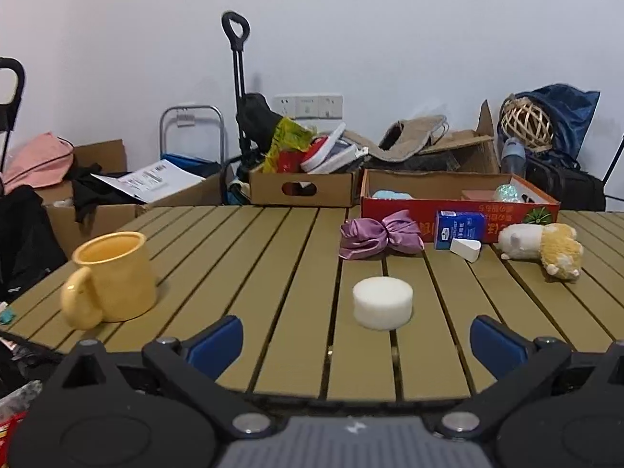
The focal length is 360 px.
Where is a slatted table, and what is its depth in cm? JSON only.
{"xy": [283, 275], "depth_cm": 45.3}
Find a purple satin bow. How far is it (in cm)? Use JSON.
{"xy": [377, 239], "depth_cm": 48.3}
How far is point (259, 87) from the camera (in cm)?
123.3
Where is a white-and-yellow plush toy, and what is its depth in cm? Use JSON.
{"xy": [544, 248], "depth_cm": 44.0}
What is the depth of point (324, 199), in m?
0.732
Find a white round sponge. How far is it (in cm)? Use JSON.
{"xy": [382, 302], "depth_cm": 33.6}
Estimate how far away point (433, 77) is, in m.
1.194
